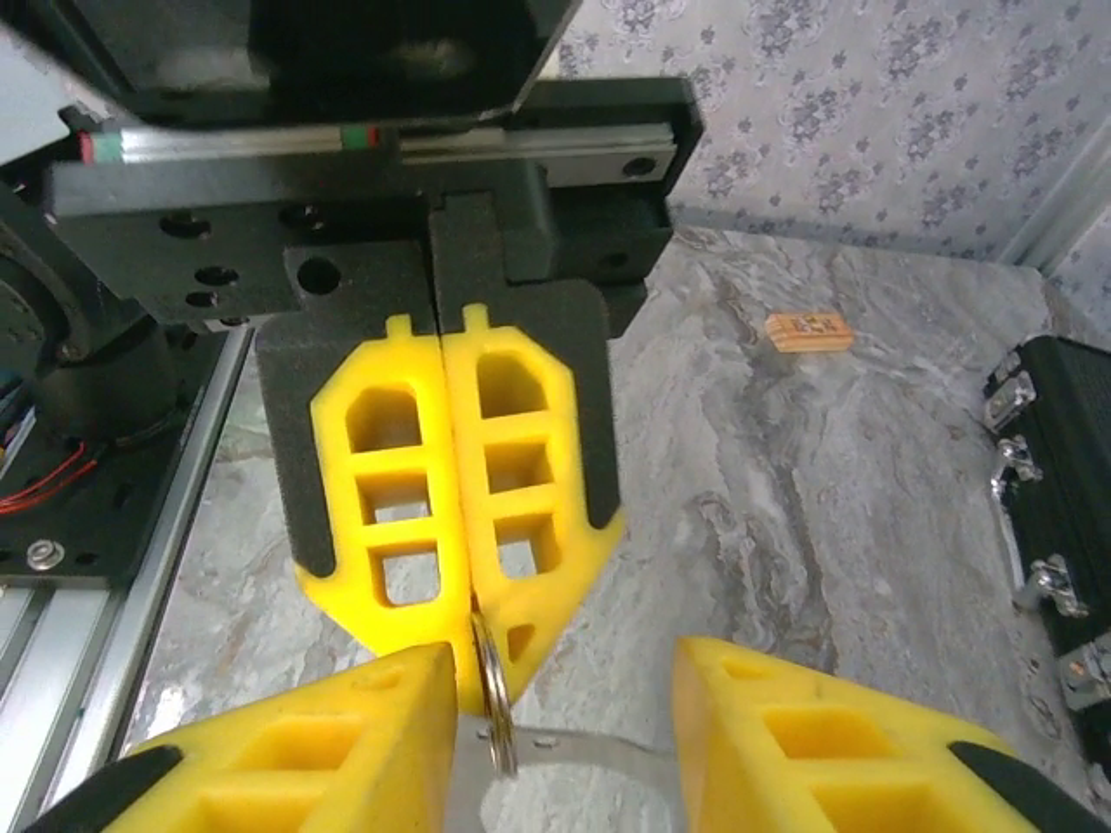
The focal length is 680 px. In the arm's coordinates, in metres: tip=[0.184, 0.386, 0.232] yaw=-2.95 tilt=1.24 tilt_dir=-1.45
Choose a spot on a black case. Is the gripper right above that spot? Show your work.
Black case: pixel (1047, 412)
Going straight down, the gripper lands: below the image
Offset right in the image ≈ 0.338 m
Offset up in the image ≈ 0.256 m
Image right, in the arm's axes = (cos(yaw), sin(yaw)) = (cos(-2.95), sin(-2.95)) = (-0.982, -0.190)
Image up, in the arm's axes = (-sin(yaw), cos(yaw)) = (0.190, -0.982)
Move = offset right · image right + offset up · image up = 0.338 · (-0.982, -0.190) + 0.256 · (0.190, -0.982) = (-0.283, -0.316) m
New position = tip + move = (0.184, 0.386) + (-0.283, -0.316) = (-0.099, 0.070) m
Distance to move = √((-0.283)² + (-0.316)²) = 0.424 m
Lined up (within 0.02 m)? 0.424 ≥ 0.02, so no
